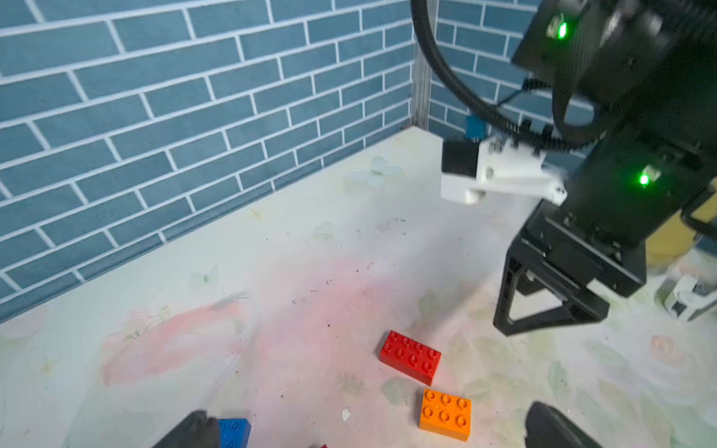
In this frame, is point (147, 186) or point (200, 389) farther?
point (147, 186)

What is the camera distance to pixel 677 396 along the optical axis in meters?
0.33

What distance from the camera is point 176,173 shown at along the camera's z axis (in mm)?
539

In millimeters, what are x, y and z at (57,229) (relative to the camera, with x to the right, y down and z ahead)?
(-418, 7, 474)

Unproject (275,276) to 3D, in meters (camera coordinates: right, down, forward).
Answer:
(-0.119, 0.072, 0.482)

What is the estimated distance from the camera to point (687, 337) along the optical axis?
37.9cm

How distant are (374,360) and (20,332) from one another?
18.14 inches

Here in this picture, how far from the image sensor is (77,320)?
1.471ft

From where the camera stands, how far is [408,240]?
20.43 inches

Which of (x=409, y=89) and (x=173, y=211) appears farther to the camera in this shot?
(x=409, y=89)

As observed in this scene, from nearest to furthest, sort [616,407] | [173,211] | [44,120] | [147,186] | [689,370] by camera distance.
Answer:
1. [616,407]
2. [689,370]
3. [44,120]
4. [147,186]
5. [173,211]

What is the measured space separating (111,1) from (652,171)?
55.2cm

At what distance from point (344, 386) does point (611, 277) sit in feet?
0.92

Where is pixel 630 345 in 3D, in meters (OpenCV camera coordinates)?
(0.325, 0.136, 0.376)

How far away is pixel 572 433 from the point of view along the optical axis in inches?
2.87

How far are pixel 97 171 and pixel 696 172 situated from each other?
0.62 meters

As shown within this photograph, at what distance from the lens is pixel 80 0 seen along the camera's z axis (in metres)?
0.39

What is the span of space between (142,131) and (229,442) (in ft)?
1.33

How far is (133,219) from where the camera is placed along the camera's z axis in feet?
1.74

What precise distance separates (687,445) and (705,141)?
32.0 centimetres

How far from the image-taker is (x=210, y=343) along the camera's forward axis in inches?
16.24

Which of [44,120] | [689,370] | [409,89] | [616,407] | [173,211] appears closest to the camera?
[616,407]

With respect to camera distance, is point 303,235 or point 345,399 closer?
point 345,399
